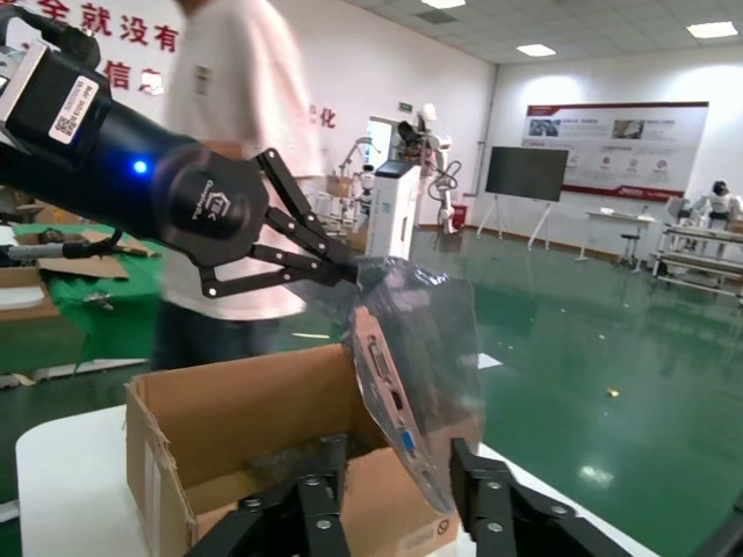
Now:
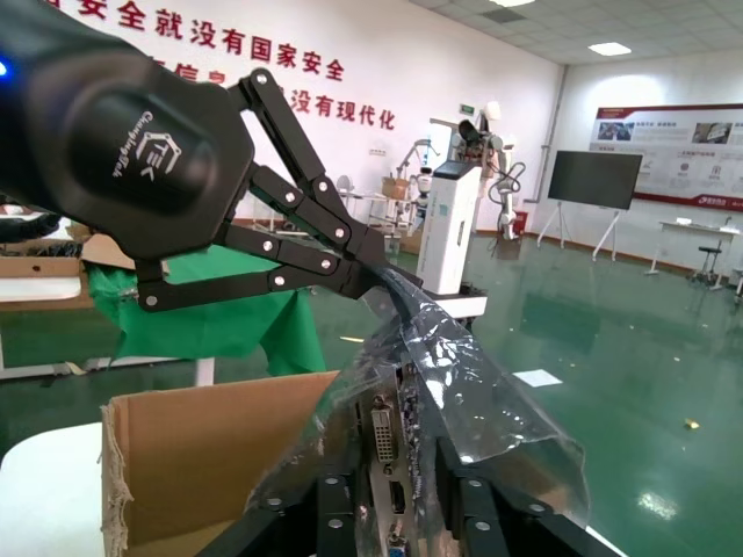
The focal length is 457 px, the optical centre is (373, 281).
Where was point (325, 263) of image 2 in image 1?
[313, 265]
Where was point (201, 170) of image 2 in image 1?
[240, 212]
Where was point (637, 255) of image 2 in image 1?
[568, 244]
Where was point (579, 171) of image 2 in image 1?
[513, 166]
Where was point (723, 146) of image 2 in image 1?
[638, 141]
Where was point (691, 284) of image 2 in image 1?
[615, 269]
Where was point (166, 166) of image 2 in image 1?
[222, 212]
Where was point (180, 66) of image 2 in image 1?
[110, 64]
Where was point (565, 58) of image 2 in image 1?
[496, 58]
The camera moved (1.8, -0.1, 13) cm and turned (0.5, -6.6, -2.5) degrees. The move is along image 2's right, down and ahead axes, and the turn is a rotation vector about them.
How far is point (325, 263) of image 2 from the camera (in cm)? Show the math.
Match in image 1: (313, 265)
Lens distortion: small
Without the rotation = (313, 265) rotated by (-0.5, 6.6, 2.5) degrees = (367, 268)
Parallax in x = 367 − 325 = 42 px
Pixels from centre = 367 − 373 = -6 px
Depth = (focal length × move right − pixels from centre × move ahead) / parallax = (457 × 1.8 − (-6) × 13) / 42 = (822.6 − (-78)) / 42 = 900.6 / 42 = 21.4 cm
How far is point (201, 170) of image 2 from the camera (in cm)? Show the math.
Match in image 1: (240, 212)
Lens distortion: small
Without the rotation = (240, 212) rotated by (-0.5, 6.6, 2.5) degrees = (299, 213)
Parallax in x = 299 − 201 = 98 px
Pixels from centre = 299 − 373 = -74 px
Depth = (focal length × move right − pixels from centre × move ahead) / parallax = (457 × 1.8 − (-74) × 13) / 98 = (822.6 − (-962)) / 98 = 1784.6 / 98 = 18.2 cm
